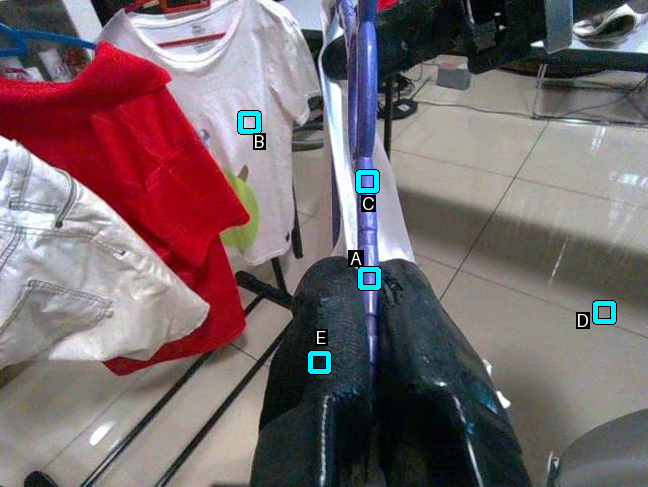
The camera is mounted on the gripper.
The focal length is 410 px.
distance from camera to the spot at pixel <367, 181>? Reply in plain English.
The depth of the spot at pixel <367, 181> is 9.2 cm.
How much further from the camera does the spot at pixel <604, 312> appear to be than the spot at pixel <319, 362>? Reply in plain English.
From the camera, the spot at pixel <604, 312> is more distant than the spot at pixel <319, 362> by 96.8 cm.
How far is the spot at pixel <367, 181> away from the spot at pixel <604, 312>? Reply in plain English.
A straight line from the spot at pixel <367, 181> to the spot at pixel <604, 312> would be 117.2 cm long.
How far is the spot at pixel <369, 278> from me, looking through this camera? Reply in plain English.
The camera's distance to the spot at pixel <369, 278> comes out to 7.8 cm.
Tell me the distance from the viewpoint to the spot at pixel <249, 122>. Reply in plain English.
From the look of it, the spot at pixel <249, 122> is 82.6 cm from the camera.
